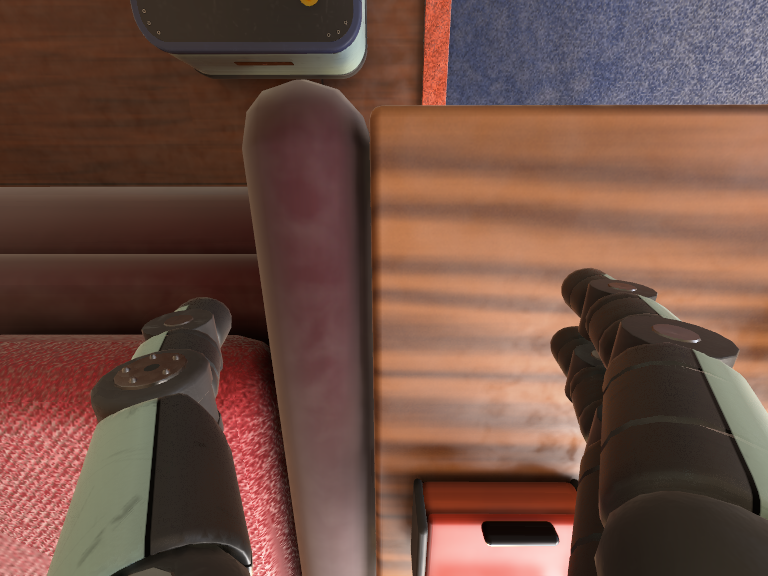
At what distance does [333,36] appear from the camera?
663 mm

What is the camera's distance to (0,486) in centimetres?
39.3

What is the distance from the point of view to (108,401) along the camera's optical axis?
0.07 m

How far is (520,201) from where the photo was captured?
0.836ft

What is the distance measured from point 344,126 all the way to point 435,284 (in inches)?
6.08

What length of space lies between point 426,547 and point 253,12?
3.149 feet

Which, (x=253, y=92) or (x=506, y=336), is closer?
(x=506, y=336)

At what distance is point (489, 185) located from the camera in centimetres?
25.1

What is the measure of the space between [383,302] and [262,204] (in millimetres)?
136

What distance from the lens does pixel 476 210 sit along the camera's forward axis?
0.26 m

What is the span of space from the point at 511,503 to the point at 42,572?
2.201 ft

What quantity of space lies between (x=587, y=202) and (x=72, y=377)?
23.01 inches

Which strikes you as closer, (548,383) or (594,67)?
(548,383)

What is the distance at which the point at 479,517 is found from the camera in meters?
0.32

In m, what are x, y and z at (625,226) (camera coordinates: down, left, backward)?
(-0.052, -0.204, -0.261)

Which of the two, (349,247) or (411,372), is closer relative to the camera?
(349,247)

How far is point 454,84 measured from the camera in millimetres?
896

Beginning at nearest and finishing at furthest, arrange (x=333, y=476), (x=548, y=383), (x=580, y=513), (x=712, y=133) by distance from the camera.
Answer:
(x=580, y=513), (x=712, y=133), (x=548, y=383), (x=333, y=476)

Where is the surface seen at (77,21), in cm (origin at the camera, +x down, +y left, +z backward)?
(-74.8, 86.0, -86.8)

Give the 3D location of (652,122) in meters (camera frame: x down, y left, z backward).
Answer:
(-0.126, -0.204, -0.235)

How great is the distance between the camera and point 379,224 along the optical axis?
0.860 feet

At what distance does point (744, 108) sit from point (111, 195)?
900 mm

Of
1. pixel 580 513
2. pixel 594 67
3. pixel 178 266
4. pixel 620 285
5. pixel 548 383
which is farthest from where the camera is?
pixel 594 67
